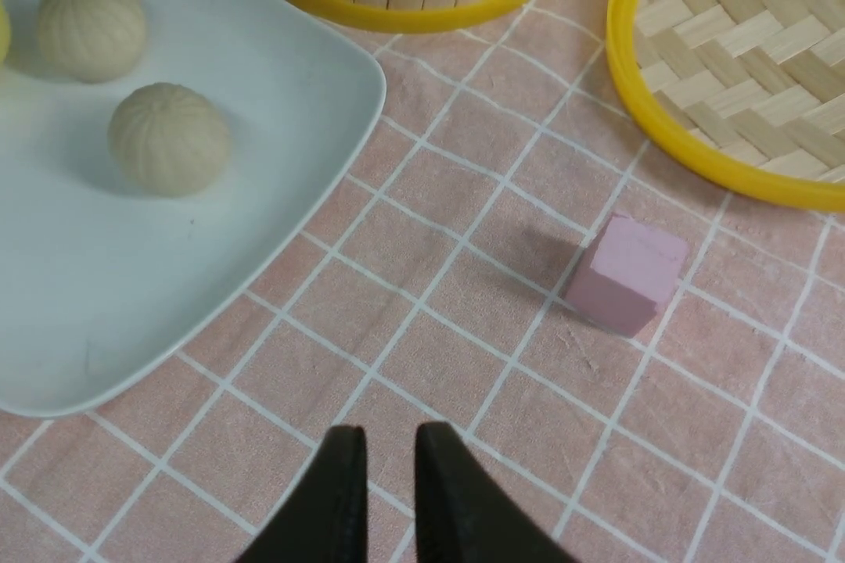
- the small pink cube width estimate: 3.9 centimetres
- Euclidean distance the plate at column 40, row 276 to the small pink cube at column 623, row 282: 25.2 centimetres
